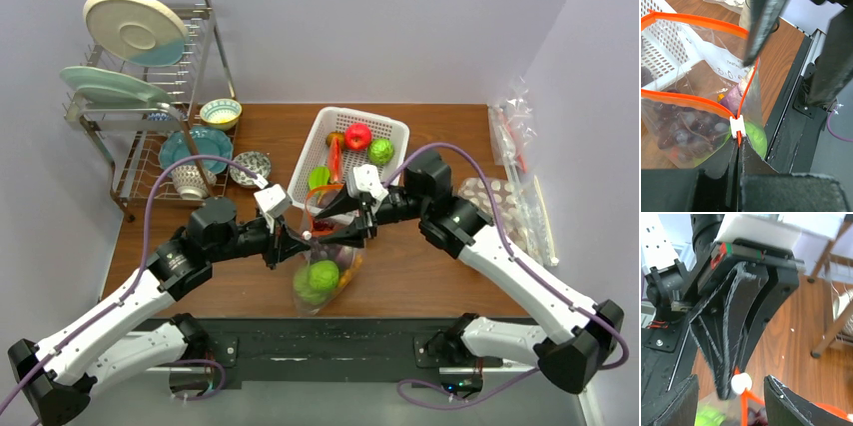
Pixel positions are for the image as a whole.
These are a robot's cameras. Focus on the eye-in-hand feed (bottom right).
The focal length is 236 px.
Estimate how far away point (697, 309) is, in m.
0.21
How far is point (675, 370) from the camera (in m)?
0.49
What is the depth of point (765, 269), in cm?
15.5
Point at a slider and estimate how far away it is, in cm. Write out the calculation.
Pixel: (741, 382)
Opposite edges: (731, 387), (750, 378)
Span in pixels = sqrt((750 - 731)^2 + (387 - 378)^2) = 21 px
Actual span: about 1.8 cm
Distance from the camera = focal length * actual span / span in pixels = 236 * 1.8 / 21 = 20.2 cm
